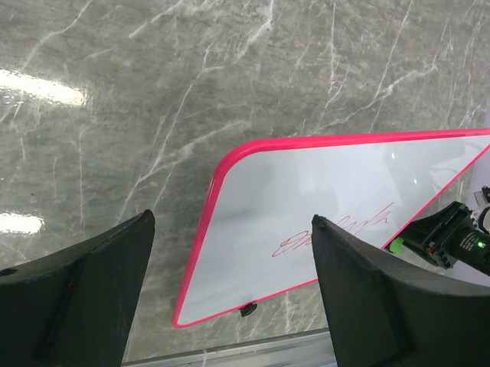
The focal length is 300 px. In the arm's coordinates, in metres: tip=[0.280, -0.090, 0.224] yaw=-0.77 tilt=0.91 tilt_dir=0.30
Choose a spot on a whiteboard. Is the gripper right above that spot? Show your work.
Whiteboard: at (370, 183)
Where the gripper would land: (139, 180)
Error right in the picture ≈ 0.171 m
Error up in the picture ≈ 0.005 m
Picture right, in the arm's axes = (cos(yaw), sin(yaw)) = (cos(-0.77), sin(-0.77)) = (0.718, -0.696)
Picture up, in the arm's axes = (-sin(yaw), cos(yaw)) = (0.696, 0.718)
Move = error right × picture right + error up × picture up = 0.171 × (0.718, -0.696) + 0.005 × (0.696, 0.718) = (0.126, -0.115) m
New position = tip + move = (0.280, -0.090) + (0.126, -0.115) = (0.406, -0.205) m
Length of the move = √(0.126² + (-0.115)²) = 0.171 m
Lined up (within 0.02 m)? 0.171 ≥ 0.02, so no
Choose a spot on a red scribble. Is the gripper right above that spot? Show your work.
Red scribble: at (302, 238)
Where the gripper would land: (139, 180)
Error right in the picture ≈ 0.135 m
Error up in the picture ≈ -0.056 m
Picture right, in the arm's axes = (cos(yaw), sin(yaw)) = (cos(-0.77), sin(-0.77)) = (0.718, -0.696)
Picture up, in the arm's axes = (-sin(yaw), cos(yaw)) = (0.696, 0.718)
Move = error right × picture right + error up × picture up = 0.135 × (0.718, -0.696) + (-0.056) × (0.696, 0.718) = (0.058, -0.134) m
New position = tip + move = (0.280, -0.090) + (0.058, -0.134) = (0.338, -0.224) m
Length of the move = √(0.058² + (-0.134)²) = 0.146 m
Lined up (within 0.02 m)? 0.146 ≥ 0.02, so no
